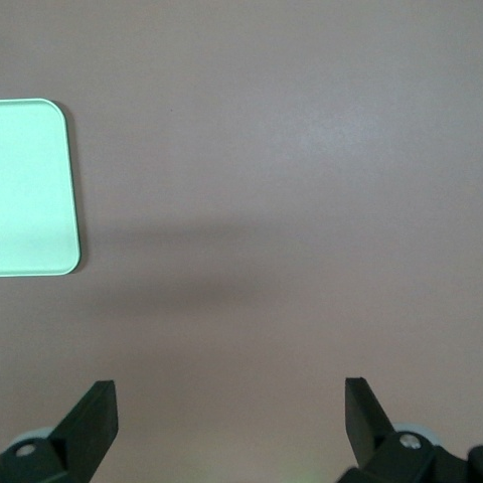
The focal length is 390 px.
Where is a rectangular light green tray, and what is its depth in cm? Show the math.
Position in the image: (3, 186)
Opposite edges: (1, 100), (6, 274)
Span in pixels = sqrt((6 - 1)^2 + (274 - 100)^2) = 174 px
Real span: about 26.7 cm
Depth = focal length * real span / span in pixels = 390 * 26.7 / 174 = 59.8 cm
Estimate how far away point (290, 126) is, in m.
0.572
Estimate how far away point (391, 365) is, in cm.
63.7
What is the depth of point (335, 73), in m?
0.557
